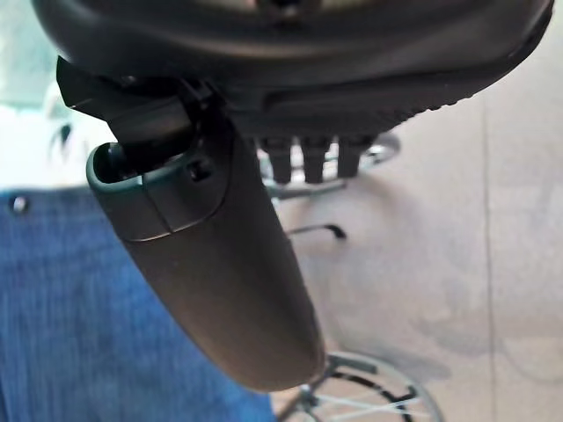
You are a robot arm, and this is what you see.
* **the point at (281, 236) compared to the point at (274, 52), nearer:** the point at (274, 52)
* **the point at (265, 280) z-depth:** 7.7 cm
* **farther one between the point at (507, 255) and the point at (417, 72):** the point at (507, 255)
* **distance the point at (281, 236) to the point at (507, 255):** 71.2 cm
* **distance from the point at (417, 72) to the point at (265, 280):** 6.4 cm
